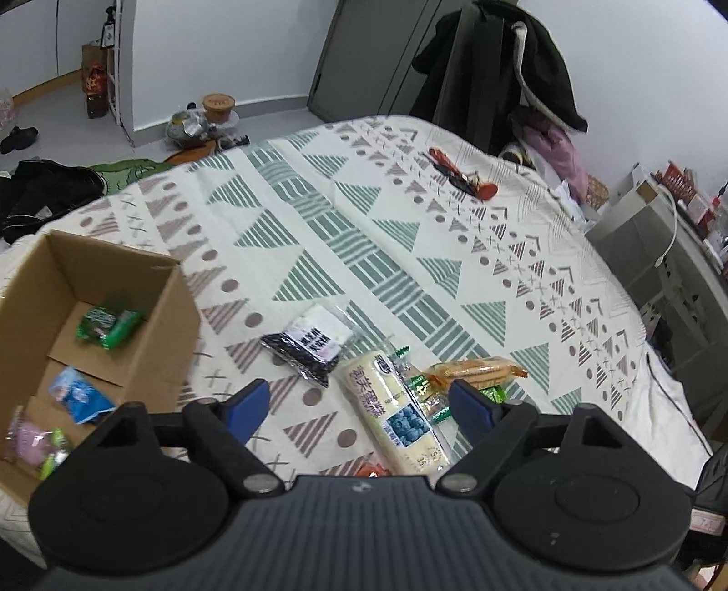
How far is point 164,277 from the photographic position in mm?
224

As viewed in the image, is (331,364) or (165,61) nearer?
(331,364)

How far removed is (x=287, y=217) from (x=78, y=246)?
0.833 ft

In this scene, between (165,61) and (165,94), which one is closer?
(165,61)

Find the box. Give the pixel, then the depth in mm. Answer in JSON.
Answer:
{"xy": [150, 291], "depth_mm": 237}

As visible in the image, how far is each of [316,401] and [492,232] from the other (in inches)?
15.75

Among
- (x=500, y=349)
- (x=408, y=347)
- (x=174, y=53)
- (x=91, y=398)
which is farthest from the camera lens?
(x=174, y=53)

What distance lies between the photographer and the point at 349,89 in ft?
4.405

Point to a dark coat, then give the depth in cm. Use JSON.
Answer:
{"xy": [523, 68], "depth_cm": 59.3}

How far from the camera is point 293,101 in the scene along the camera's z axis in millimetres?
1449

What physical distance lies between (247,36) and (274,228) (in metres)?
1.211

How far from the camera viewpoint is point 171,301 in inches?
8.22

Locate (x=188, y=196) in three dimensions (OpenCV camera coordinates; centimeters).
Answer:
(-21.5, -13.3, 37.0)

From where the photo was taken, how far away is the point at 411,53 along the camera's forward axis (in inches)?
41.40

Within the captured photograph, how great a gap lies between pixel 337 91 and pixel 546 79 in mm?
1088

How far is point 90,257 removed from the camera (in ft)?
0.701

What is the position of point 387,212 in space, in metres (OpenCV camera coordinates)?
(0.038, -0.129, 0.467)

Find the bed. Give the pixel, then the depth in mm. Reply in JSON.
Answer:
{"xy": [409, 254], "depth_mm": 420}

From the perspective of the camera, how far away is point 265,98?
52.55 inches

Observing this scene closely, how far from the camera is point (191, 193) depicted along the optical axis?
1.228ft
